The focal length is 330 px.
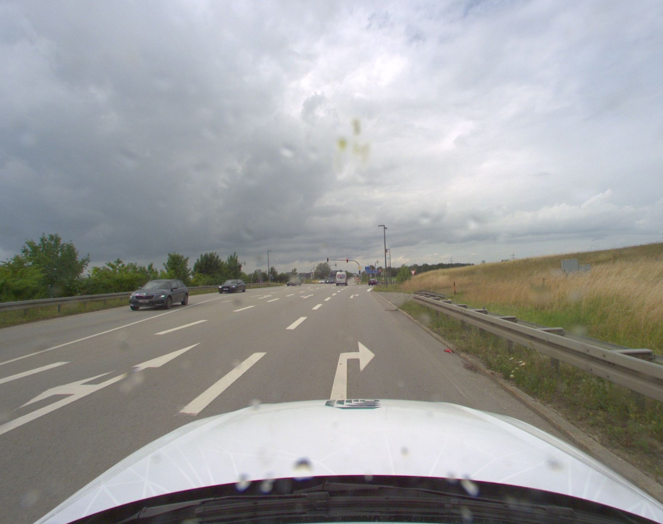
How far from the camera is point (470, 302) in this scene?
15.1 m

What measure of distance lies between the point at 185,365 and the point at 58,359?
2933mm

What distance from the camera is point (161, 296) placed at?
17.3 m

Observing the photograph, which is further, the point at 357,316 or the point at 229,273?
the point at 229,273

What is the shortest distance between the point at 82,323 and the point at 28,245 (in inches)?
624

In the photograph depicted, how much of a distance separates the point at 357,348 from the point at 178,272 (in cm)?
3952

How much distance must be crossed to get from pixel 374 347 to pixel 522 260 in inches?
1975

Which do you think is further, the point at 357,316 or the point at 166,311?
the point at 166,311

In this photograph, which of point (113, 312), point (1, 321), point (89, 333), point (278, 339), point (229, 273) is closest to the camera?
point (278, 339)

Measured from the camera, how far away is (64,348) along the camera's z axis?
8.02 meters

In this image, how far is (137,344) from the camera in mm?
8425

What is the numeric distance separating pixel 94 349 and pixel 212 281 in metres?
43.9

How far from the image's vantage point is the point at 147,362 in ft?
20.9

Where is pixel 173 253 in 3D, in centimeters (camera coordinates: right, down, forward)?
(-1958, -103, 4262)

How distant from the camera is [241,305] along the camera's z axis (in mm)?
20325

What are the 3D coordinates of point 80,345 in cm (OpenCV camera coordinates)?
(-607, 203, 835)

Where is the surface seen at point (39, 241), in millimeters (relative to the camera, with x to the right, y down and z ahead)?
(-19011, -1297, 22853)

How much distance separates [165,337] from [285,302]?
12.9m

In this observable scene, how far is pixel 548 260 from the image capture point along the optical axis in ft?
134

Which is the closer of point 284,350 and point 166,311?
point 284,350

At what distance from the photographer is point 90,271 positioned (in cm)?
2852

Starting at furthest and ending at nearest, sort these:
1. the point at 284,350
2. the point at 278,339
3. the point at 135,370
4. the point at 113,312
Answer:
the point at 113,312, the point at 278,339, the point at 284,350, the point at 135,370

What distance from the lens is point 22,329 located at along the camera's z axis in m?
11.6
